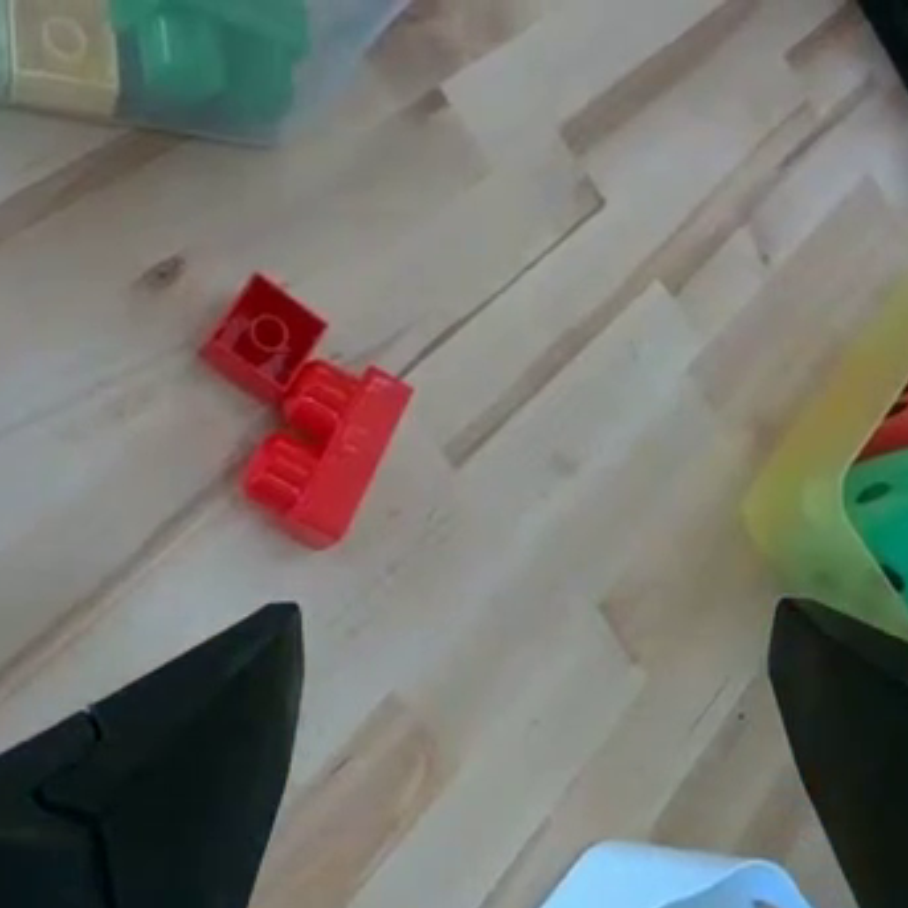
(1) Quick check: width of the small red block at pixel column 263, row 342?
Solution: Something like 3.0 centimetres.
